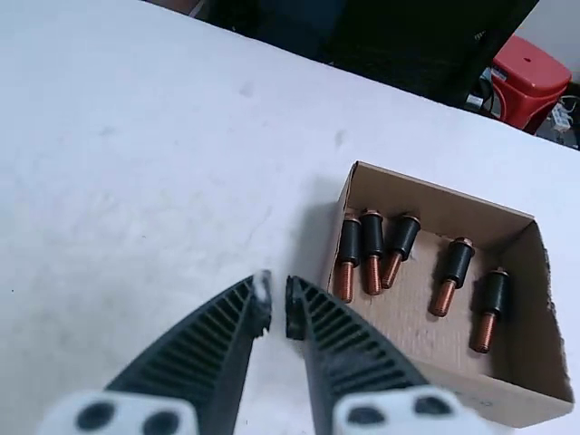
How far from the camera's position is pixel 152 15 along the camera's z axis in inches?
19.28

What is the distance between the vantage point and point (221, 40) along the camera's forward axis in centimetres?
49.2

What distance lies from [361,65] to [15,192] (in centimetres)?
64.1

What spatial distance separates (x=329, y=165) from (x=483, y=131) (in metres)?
0.218

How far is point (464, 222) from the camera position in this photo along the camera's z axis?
34.9cm

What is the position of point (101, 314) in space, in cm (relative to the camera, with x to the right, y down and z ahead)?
(-12.5, 6.2, 26.2)

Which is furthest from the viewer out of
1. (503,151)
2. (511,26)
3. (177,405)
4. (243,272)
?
(511,26)

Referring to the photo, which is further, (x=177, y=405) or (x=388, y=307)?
(x=388, y=307)

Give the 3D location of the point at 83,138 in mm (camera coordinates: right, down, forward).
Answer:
(-181, -67, 347)

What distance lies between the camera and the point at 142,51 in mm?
442

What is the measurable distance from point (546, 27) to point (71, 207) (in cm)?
228.7

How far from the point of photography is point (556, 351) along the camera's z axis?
0.262 metres

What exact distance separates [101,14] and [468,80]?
64.2 cm

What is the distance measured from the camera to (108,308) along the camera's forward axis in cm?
26.6

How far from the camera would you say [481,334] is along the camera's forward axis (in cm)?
30.6

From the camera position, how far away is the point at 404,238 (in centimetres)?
33.7

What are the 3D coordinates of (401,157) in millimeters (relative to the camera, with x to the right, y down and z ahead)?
(108, -63, 428)

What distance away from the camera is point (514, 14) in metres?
0.650

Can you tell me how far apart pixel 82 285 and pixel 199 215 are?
96 millimetres

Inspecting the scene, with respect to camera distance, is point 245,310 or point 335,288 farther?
point 335,288

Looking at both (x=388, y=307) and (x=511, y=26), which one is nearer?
(x=388, y=307)

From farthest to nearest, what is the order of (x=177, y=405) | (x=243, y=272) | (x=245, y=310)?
(x=243, y=272) → (x=245, y=310) → (x=177, y=405)

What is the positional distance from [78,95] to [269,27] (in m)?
0.315
